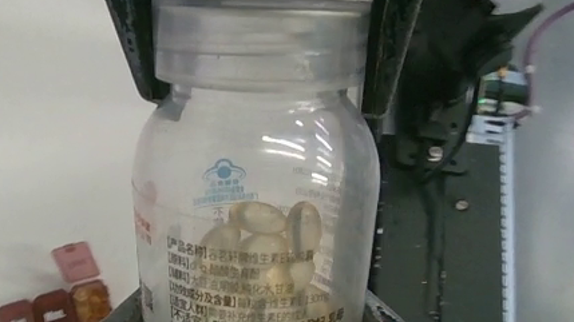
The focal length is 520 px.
Point to any pills. -> (268, 245)
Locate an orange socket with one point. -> not visible
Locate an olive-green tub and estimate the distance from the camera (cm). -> not in the image
Tell me how far into the scene the containers at (52, 311) sits, measured from the camera. [cm] No need to be exact. Leave out the unit. -> 41
